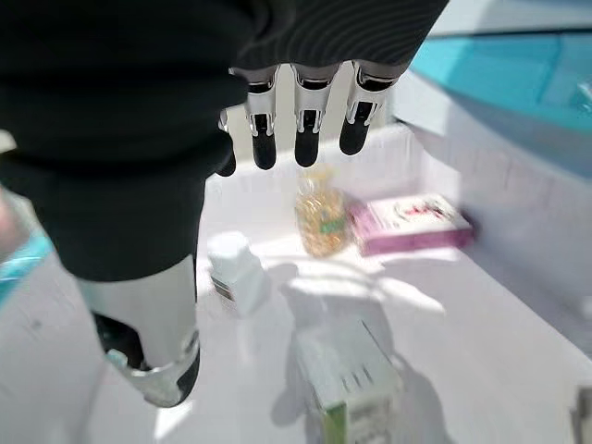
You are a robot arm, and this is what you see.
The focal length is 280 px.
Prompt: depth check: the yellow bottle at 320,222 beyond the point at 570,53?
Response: Yes.

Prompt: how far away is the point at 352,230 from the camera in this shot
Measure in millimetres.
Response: 316

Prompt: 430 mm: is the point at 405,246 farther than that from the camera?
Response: No.

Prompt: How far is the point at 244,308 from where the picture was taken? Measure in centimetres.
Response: 25.5

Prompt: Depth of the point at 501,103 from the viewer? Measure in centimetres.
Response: 19.9

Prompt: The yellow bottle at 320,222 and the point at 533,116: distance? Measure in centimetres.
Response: 19.3

